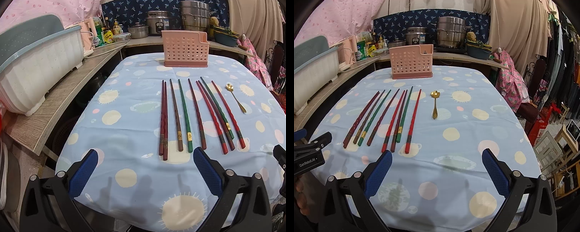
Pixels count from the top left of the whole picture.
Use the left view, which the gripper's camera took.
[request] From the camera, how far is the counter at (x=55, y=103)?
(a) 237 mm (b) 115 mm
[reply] a
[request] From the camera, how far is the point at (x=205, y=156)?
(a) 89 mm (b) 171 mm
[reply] a
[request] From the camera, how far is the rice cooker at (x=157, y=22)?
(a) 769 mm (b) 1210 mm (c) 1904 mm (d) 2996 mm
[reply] a
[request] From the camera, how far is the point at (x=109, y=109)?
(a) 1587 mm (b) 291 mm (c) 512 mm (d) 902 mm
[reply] b
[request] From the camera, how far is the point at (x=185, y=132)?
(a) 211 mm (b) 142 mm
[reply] a
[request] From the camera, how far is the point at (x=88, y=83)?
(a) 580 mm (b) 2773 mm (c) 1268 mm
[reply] a
